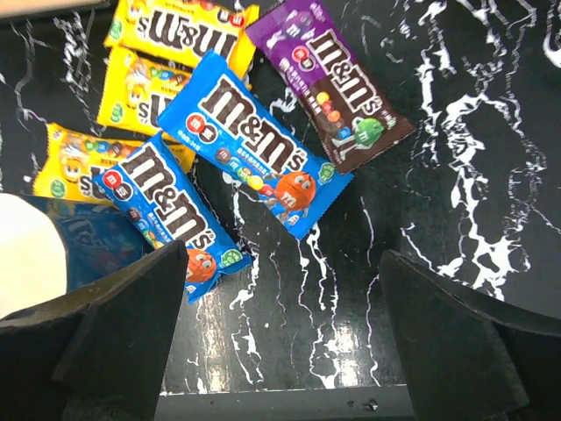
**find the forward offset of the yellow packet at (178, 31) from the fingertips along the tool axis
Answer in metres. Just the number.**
0.195

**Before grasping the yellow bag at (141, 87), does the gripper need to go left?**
Yes.

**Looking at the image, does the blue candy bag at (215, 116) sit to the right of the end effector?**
No.

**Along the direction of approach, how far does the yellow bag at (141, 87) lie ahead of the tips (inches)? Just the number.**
6.8

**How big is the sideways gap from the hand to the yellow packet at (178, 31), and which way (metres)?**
left: 0.078

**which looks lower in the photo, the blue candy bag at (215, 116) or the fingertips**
The fingertips.

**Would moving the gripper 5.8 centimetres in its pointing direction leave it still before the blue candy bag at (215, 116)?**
Yes.

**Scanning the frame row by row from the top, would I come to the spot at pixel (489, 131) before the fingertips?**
Yes.

